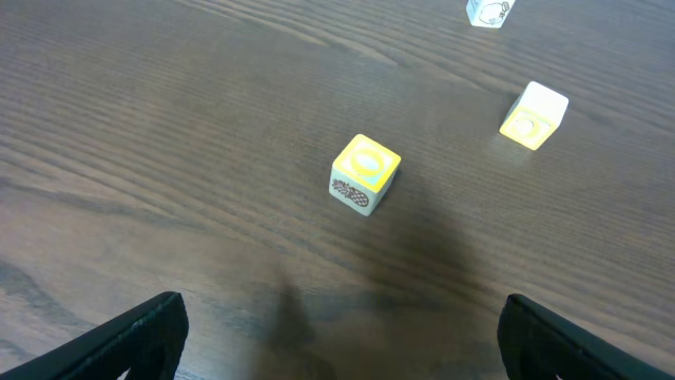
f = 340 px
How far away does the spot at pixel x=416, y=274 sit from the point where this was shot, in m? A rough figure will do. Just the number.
0.19
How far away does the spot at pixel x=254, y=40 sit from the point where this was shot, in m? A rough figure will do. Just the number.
0.28
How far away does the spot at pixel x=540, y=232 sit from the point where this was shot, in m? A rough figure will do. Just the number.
0.22
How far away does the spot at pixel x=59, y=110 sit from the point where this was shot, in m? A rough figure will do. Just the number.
0.22
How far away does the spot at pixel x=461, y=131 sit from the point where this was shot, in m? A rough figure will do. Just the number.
0.25
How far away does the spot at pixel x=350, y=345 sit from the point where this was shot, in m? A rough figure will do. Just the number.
0.17
